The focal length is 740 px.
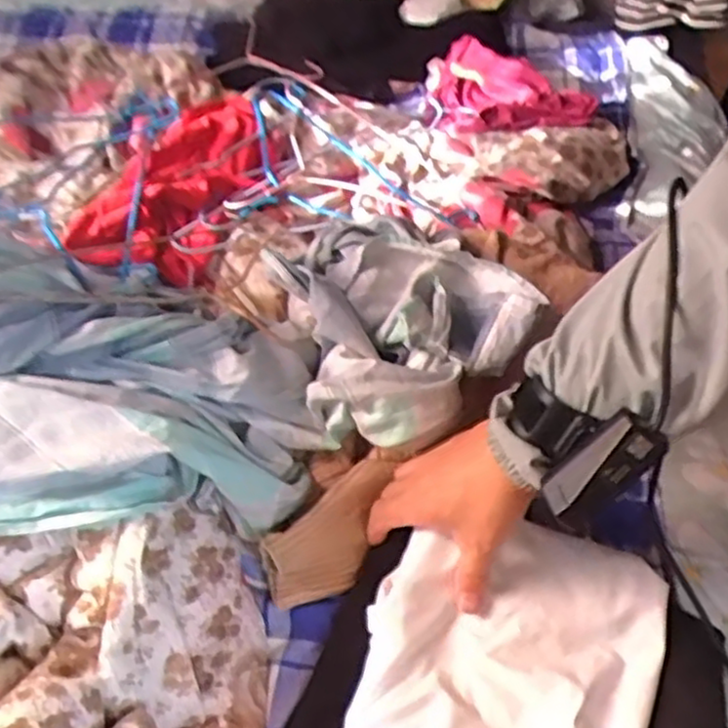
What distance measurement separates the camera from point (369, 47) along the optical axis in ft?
3.447

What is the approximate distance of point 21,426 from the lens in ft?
1.665

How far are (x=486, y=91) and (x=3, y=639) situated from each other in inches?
32.13

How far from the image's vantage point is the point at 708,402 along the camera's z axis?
1.269ft

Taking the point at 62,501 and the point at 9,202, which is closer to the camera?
the point at 62,501

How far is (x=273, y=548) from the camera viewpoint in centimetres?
54.3

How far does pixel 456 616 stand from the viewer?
1.715 ft

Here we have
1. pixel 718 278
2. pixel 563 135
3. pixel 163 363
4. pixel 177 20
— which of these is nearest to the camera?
pixel 718 278

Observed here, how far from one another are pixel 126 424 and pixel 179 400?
2.50 inches

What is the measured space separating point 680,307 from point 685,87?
777mm

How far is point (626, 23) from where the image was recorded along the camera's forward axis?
1.096 m

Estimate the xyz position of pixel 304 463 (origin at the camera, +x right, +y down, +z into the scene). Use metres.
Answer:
(-0.050, 0.083, 0.618)

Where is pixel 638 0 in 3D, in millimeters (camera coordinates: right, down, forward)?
(394, -521, 1056)

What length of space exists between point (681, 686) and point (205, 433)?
1.200ft

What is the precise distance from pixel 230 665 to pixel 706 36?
3.567ft

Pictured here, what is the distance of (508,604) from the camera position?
0.517 metres

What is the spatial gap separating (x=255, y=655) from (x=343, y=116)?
64.9 cm

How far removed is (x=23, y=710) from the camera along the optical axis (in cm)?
43.5

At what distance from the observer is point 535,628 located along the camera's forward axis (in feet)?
1.672

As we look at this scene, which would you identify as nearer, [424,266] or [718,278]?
[718,278]

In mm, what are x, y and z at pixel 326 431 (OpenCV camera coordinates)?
(-30, 54, 583)

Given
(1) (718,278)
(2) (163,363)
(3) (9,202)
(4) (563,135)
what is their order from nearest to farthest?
(1) (718,278) < (2) (163,363) < (3) (9,202) < (4) (563,135)

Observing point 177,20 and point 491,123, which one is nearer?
point 491,123
